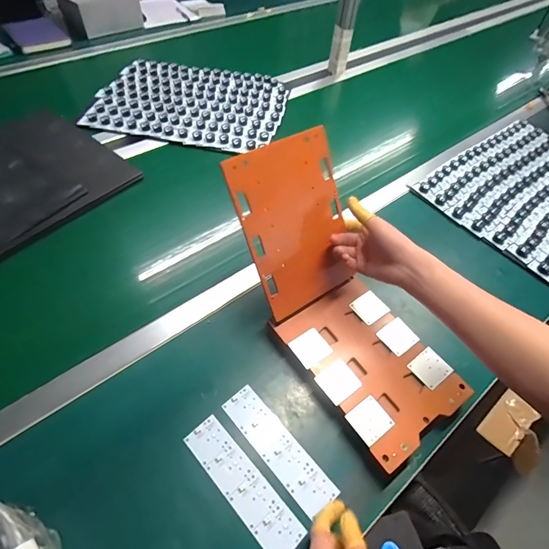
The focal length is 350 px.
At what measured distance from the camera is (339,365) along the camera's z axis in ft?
1.61

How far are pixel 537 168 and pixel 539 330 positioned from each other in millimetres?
622

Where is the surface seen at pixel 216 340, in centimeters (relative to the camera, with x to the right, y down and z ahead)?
(-8.9, 10.2, 54.3)

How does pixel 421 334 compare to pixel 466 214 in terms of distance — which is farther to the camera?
pixel 466 214

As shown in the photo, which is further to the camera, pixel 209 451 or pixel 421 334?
pixel 421 334

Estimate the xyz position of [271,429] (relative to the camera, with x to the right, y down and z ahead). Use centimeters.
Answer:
(-0.4, 20.4, 46.7)

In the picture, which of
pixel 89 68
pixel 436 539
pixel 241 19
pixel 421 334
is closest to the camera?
pixel 436 539

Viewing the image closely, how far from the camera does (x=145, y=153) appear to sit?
2.514 feet

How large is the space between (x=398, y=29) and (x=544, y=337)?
257.4cm

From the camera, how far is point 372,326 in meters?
0.53

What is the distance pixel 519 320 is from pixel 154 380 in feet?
1.53

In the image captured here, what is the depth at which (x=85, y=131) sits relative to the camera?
80.3cm

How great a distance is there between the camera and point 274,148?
443mm

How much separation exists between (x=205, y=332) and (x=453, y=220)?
0.54m

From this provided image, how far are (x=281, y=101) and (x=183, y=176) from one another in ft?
1.18

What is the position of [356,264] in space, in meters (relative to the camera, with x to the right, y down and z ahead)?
(0.118, -0.014, 0.506)

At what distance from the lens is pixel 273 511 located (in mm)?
414

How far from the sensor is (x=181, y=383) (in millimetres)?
500

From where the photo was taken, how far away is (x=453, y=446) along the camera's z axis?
105.4 cm

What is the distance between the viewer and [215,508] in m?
0.42

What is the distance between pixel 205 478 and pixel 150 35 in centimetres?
133.7

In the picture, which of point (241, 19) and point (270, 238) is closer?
point (270, 238)

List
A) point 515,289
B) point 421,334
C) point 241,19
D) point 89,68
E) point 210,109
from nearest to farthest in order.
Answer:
1. point 421,334
2. point 515,289
3. point 210,109
4. point 89,68
5. point 241,19
